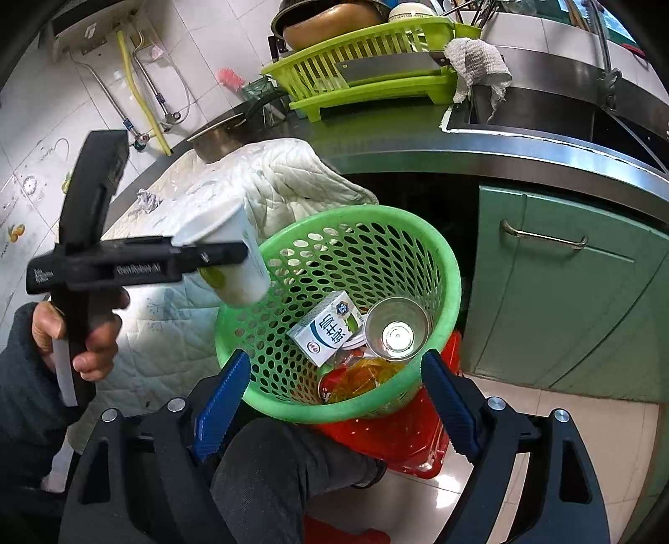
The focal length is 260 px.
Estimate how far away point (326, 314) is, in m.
0.379
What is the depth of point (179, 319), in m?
0.298
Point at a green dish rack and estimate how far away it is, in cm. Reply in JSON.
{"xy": [376, 90], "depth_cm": 37.7}
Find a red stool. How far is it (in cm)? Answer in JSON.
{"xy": [389, 435], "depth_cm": 36.4}
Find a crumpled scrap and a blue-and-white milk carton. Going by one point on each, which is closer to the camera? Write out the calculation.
Crumpled scrap: at (146, 199), depth ≈ 56.3 cm
Blue-and-white milk carton: at (326, 329), depth ≈ 37.9 cm
Comparison: 37.9 < 56.3
Answer: blue-and-white milk carton
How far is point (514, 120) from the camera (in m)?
0.255
